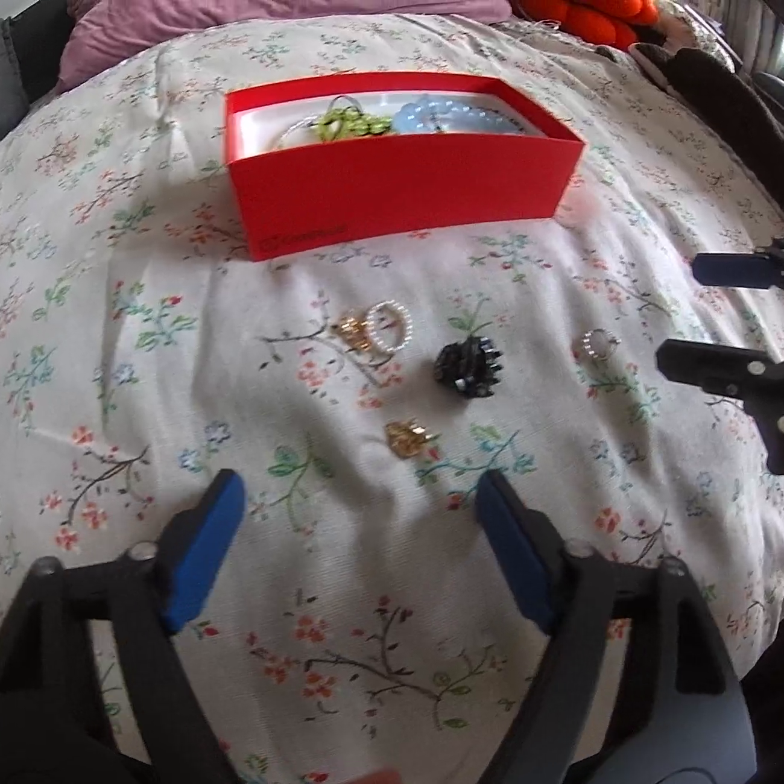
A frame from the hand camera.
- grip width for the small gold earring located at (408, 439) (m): 0.013
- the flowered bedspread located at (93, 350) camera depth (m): 0.138
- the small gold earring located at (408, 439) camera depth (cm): 13.1
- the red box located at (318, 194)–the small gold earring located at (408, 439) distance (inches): 4.2
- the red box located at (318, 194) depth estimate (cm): 14.3
